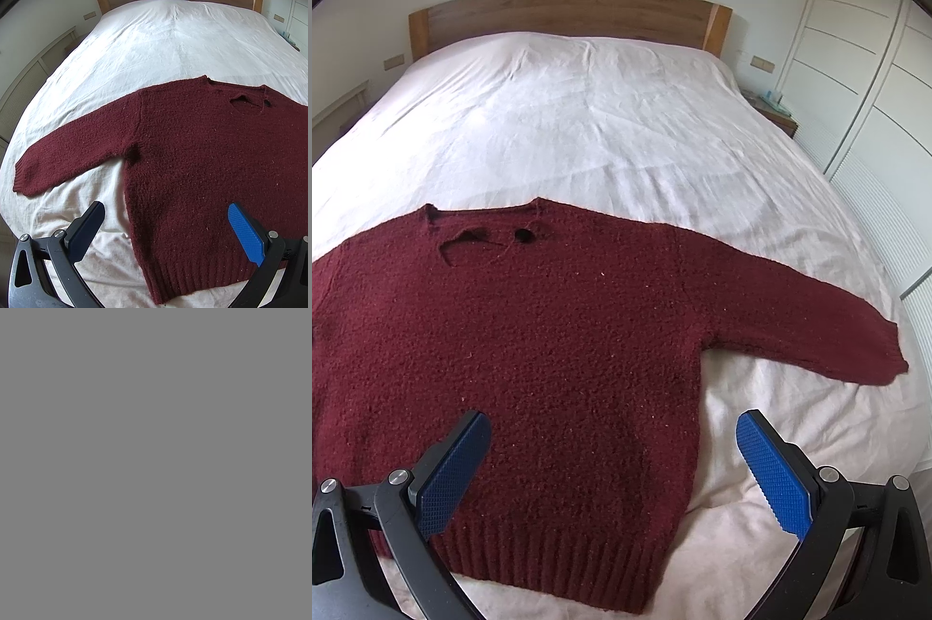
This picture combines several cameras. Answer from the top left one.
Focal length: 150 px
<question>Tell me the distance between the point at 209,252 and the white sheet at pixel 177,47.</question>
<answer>57.8 cm</answer>
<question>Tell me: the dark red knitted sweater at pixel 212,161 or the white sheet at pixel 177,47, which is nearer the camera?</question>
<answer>the dark red knitted sweater</answer>
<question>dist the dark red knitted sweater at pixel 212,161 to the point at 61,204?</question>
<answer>30.2 cm</answer>
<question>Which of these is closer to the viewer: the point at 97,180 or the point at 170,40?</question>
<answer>the point at 97,180</answer>
